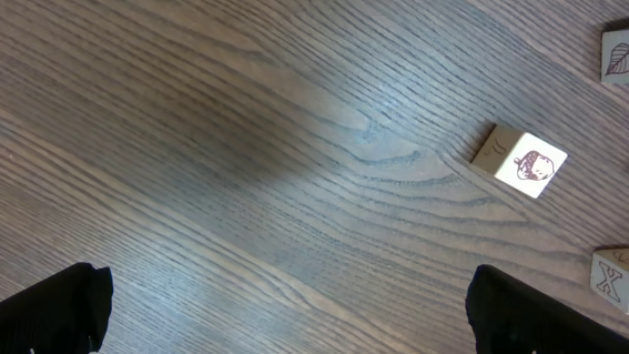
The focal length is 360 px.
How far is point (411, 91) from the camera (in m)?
0.227
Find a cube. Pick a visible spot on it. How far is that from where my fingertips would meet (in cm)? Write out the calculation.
Where the fingertips would meet: at (272, 285), depth: about 9.5 cm
Cube: at (516, 157), depth: about 20.6 cm
Forward = object depth - fingertip depth = 20.6 - 9.5 = 11.1 cm
Right of the fingertips: about 13.9 cm
Down from the fingertips: about -3.4 cm
Total distance = sqrt(forward^2 + right^2 + down^2) = sqrt(11.1^2 + 13.9^2 + (-3.4)^2) = 18.1 cm
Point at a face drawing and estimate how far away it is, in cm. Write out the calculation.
Pixel: (536, 168)
Edge pixels: (518, 165), (553, 165)
Size in pixels = 553 - 518 = 35 px
Real size: about 2.0 cm
Distance = focal length * real size / size in pixels = 360 * 2.0 / 35 = 20.6 cm
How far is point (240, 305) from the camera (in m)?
0.265
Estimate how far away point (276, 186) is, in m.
0.243
